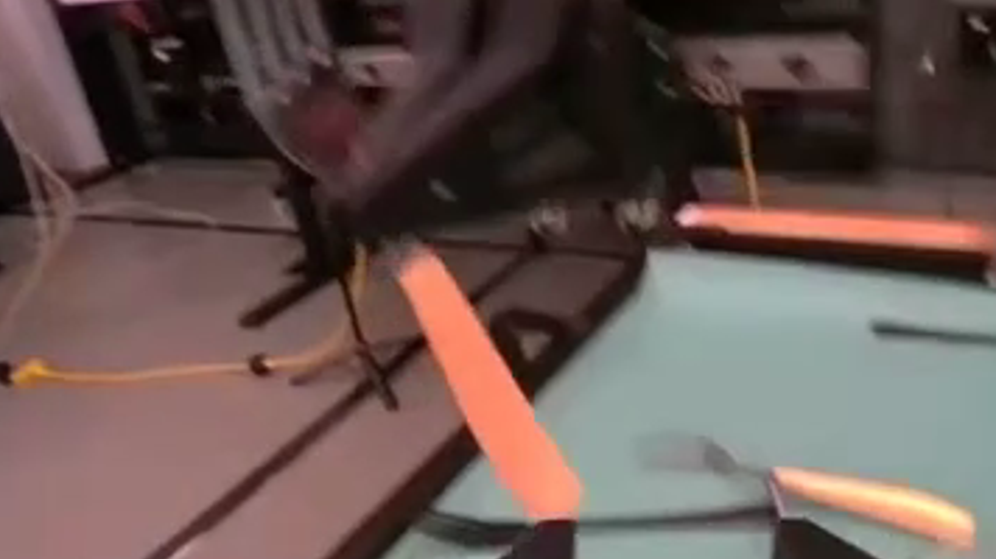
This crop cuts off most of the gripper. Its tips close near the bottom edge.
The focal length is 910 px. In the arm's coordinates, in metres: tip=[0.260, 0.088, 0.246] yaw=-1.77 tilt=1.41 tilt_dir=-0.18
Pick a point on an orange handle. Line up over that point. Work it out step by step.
Orange handle: at (905, 510)
Where the gripper would land: below the picture
Gap right in the picture ≈ 0.137 m
Gap up in the picture ≈ 0.310 m
Picture right, in the arm's axes = (cos(yaw), sin(yaw)) = (cos(-1.77), sin(-1.77)) = (-0.198, -0.980)
Picture up, in the arm's axes = (-sin(yaw), cos(yaw)) = (0.980, -0.198)
Move = gap right * picture right + gap up * picture up = 0.137 * (-0.198, -0.980) + 0.310 * (0.980, -0.198) = (0.277, -0.196) m
Target = tip + move = (0.260, 0.088) + (0.277, -0.196) = (0.537, -0.108) m
Distance to move = sqrt(0.277^2 + (-0.196)^2) = 0.339 m
Lined up before the move (within 0.02 m)? 0.339 >= 0.02, so no
